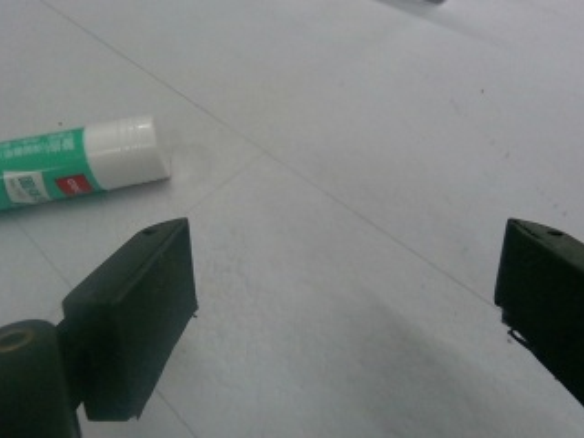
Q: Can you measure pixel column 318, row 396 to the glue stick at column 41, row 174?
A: Roughly 125 mm
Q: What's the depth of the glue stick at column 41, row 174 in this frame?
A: Roughly 148 mm
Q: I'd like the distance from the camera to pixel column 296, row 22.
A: Roughly 241 mm
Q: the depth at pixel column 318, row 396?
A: Roughly 122 mm
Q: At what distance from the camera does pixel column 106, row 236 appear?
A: Roughly 157 mm
